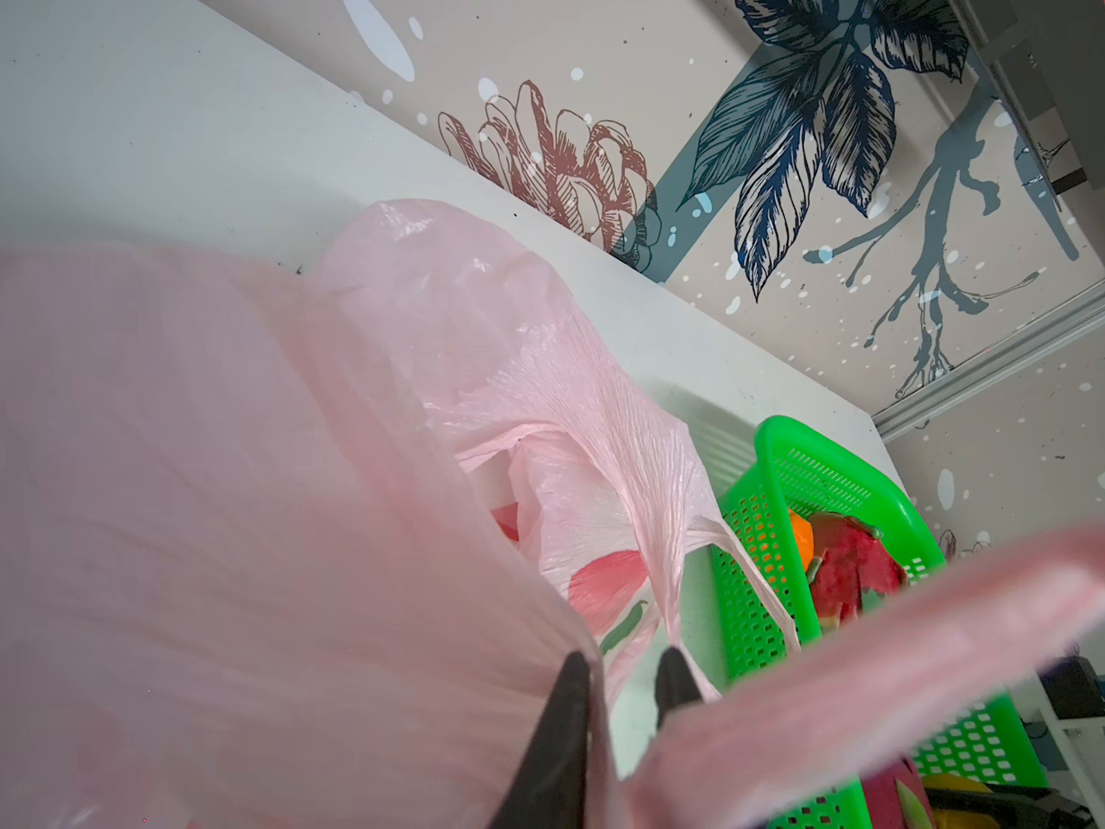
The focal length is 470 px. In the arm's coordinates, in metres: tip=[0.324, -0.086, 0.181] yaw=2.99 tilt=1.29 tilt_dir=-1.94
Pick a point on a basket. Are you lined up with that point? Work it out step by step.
Basket: at (806, 476)
Where the gripper would land if lowered straight down: (368, 779)
Gap right in the picture ≈ 0.293 m
Gap up in the picture ≈ 0.220 m
Picture right, in the arm's axes = (cos(yaw), sin(yaw)) = (cos(2.99), sin(2.99)) = (-0.989, 0.151)
Picture up, in the arm's axes = (-sin(yaw), cos(yaw)) = (-0.151, -0.989)
Move = gap right × picture right + gap up × picture up = 0.293 × (-0.989, 0.151) + 0.220 × (-0.151, -0.989) = (-0.323, -0.173) m
Goal = tip + move = (0.324, -0.086) + (-0.323, -0.173) = (0.001, -0.259) m
Length of the move = √((-0.323)² + (-0.173)²) = 0.366 m
Lined up (within 0.02 m)? 0.366 ≥ 0.02, so no
